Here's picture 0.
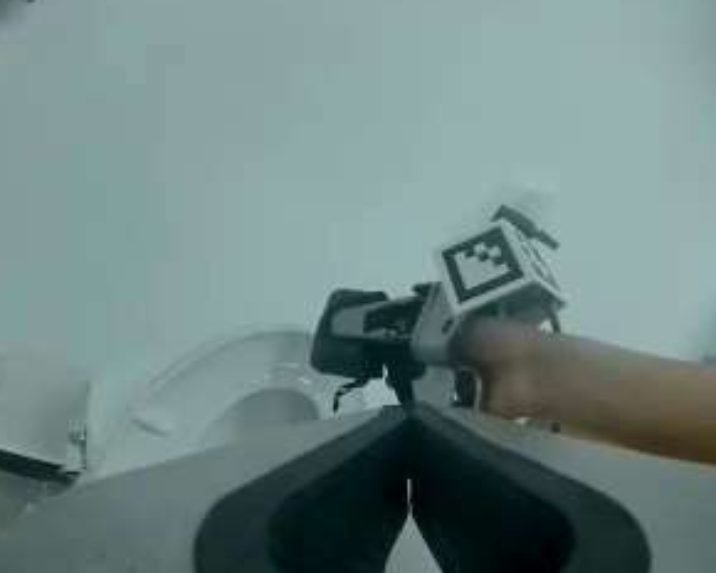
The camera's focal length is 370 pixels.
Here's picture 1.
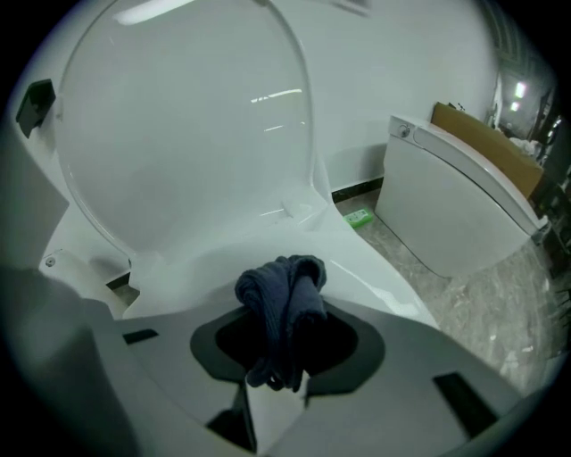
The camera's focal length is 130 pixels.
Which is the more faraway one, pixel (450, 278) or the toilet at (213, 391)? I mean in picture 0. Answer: The toilet at (213, 391).
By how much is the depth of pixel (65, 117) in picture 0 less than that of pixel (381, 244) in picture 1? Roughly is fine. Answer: 0.12 m.
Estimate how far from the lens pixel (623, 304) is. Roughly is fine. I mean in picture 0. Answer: 1.35 m.
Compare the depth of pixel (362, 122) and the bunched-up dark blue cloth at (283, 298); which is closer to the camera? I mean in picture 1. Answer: The bunched-up dark blue cloth at (283, 298).
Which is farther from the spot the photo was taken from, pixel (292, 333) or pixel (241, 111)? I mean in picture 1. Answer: Pixel (241, 111).
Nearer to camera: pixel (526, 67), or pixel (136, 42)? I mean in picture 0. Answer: Pixel (136, 42).
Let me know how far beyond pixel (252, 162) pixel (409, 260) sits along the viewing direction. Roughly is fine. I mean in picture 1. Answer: 0.35 m.
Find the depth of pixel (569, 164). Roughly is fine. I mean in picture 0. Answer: 0.85 m.
